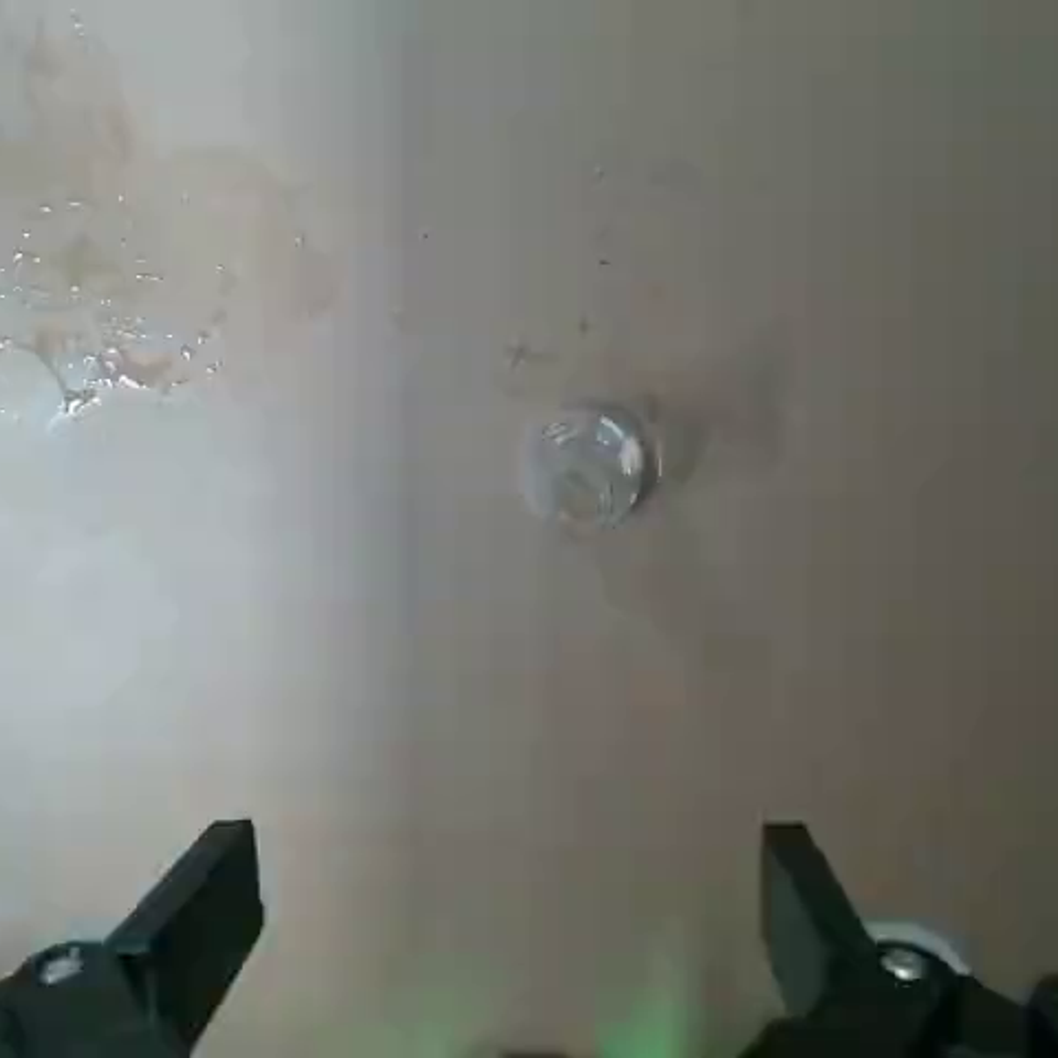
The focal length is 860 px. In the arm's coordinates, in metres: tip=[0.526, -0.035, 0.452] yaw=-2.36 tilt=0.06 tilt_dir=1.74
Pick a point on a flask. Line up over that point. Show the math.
Flask: pixel (589, 463)
Where the gripper would land: (573, 507)
Gap right in the picture ≈ 0.010 m
Gap up in the picture ≈ 0.030 m
Picture right, in the arm's axes = (cos(yaw), sin(yaw)) = (cos(-2.36), sin(-2.36)) = (-0.710, -0.704)
Picture up, in the arm's axes = (-sin(yaw), cos(yaw)) = (0.704, -0.710)
Move = gap right × picture right + gap up × picture up = 0.010 × (-0.710, -0.704) + 0.030 × (0.704, -0.710) = (0.014, -0.028) m
New position = tip + move = (0.526, -0.035) + (0.014, -0.028) = (0.540, -0.063) m
Distance to move = √(0.014² + (-0.028)²) = 0.031 m
Already lined up (within 0.02 m)? 0.031 ≥ 0.02, so no
